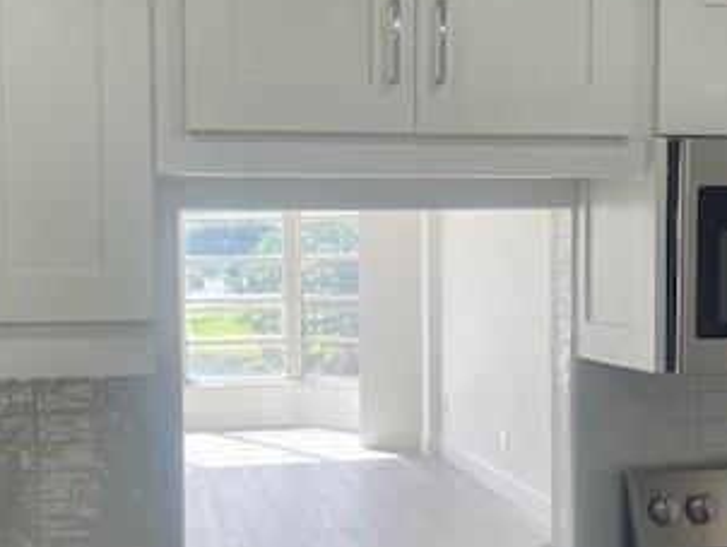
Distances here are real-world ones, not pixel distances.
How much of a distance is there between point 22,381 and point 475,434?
2.62 metres

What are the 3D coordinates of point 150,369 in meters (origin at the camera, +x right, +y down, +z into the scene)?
(-0.32, 0.15, 1.82)

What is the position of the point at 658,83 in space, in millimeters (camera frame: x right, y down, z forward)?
(488, -314, 2009)

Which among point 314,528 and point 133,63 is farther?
point 314,528

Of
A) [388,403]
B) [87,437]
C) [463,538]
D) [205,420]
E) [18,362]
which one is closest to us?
[18,362]

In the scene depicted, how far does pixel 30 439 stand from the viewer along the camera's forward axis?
2.08m

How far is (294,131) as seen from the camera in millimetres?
1866

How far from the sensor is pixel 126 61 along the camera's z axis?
5.92 feet

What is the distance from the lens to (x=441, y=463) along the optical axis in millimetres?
3554

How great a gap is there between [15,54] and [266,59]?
14.7 inches

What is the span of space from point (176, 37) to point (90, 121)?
0.62 ft

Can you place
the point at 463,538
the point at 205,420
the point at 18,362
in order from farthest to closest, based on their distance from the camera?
the point at 205,420 > the point at 463,538 > the point at 18,362

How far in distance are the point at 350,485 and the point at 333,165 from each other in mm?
1565

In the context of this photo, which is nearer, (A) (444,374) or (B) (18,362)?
(B) (18,362)

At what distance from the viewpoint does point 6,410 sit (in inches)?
81.5

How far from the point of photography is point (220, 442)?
4.52 m

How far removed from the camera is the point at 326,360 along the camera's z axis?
6.69 meters

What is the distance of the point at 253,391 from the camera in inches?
262

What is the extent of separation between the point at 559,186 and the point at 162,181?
2.43 feet

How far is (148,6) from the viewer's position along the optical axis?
5.97 feet

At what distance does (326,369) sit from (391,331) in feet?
5.39

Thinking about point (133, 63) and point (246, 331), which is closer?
point (133, 63)

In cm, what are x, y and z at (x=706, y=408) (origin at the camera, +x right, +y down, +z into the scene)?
(66, 26, 232)
